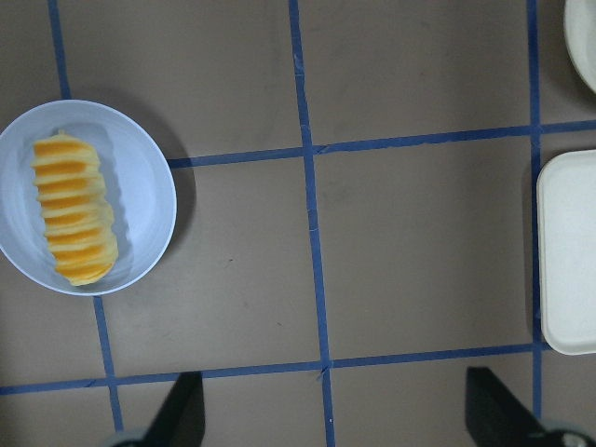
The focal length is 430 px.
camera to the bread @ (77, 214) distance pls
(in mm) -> About 425 mm.
